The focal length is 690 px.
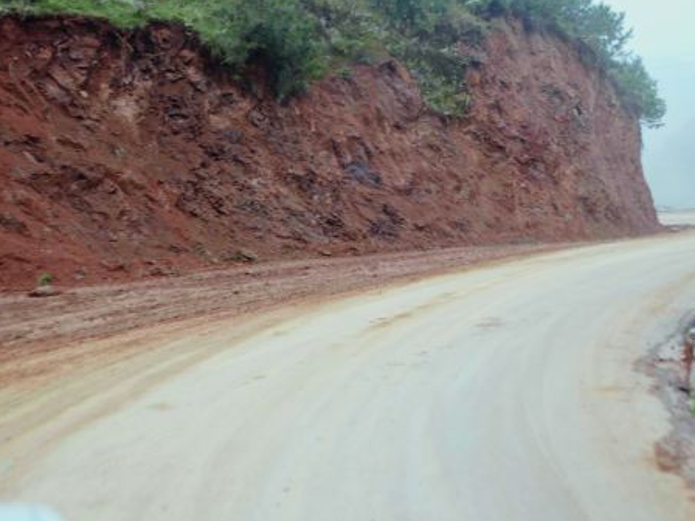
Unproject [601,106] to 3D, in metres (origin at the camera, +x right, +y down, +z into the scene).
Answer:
(11.08, -6.76, 30.58)

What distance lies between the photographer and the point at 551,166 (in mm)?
24736

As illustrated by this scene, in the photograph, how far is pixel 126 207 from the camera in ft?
43.5

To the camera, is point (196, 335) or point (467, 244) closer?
point (196, 335)

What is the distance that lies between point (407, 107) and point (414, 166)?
2.09 metres

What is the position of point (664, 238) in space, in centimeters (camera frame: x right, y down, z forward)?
(947, -68, 2101)

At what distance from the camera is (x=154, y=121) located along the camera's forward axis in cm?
1478

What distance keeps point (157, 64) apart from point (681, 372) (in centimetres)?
1256

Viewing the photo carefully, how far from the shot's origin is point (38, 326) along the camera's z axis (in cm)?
819

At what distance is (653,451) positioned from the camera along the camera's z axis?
4.65m

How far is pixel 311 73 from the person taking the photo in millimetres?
18201

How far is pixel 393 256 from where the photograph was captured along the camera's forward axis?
16206 millimetres

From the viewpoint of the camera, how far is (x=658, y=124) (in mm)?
37043

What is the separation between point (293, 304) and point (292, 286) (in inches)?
63.7

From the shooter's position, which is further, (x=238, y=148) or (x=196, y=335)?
(x=238, y=148)

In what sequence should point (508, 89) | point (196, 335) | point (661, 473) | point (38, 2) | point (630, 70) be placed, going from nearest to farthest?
1. point (661, 473)
2. point (196, 335)
3. point (38, 2)
4. point (508, 89)
5. point (630, 70)

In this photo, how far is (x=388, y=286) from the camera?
39.8 feet

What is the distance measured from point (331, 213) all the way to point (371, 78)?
5.47 metres

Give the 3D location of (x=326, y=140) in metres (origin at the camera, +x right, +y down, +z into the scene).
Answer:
(-0.56, -3.18, 18.16)

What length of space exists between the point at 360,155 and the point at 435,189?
272 centimetres

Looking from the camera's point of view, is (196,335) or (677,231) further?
(677,231)

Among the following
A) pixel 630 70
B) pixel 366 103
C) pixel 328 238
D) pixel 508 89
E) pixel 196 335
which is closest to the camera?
pixel 196 335

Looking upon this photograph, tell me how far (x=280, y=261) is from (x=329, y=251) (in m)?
1.68
